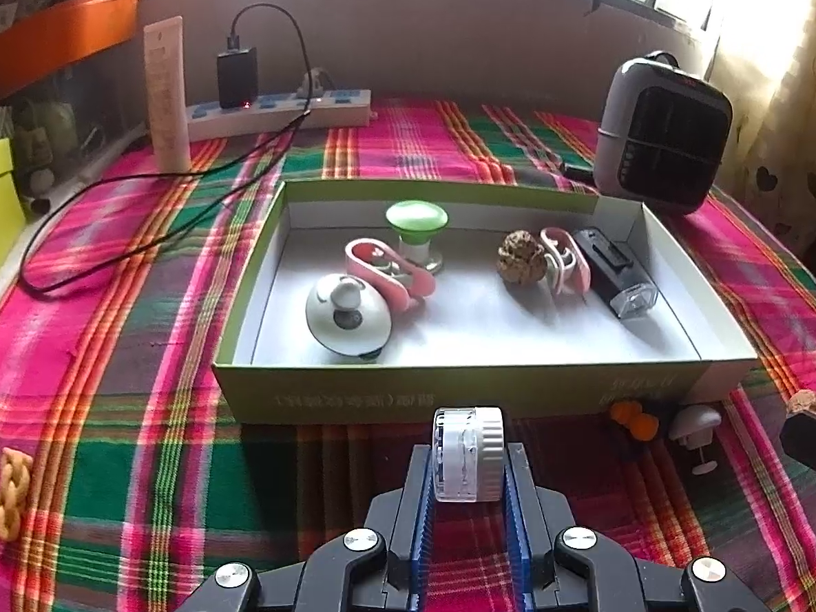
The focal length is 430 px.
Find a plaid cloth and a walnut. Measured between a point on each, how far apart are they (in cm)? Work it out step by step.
Plaid cloth: at (151, 491), depth ≈ 12.7 cm
Walnut: at (522, 264), depth ≈ 21.8 cm
Offset across the image ≈ 18.3 cm
Depth offset = 21.8 - 12.7 = 9.1 cm
Distance = √(offset across the image² + depth offset²) = √(18.3² + 9.1²) = 20.4 cm
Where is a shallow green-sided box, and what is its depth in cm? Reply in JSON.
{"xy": [484, 342], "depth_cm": 20.4}
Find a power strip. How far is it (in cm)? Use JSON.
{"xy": [342, 106], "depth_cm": 37.4}
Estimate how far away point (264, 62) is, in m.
0.429
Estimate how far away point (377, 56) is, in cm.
47.1
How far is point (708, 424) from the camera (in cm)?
16.3
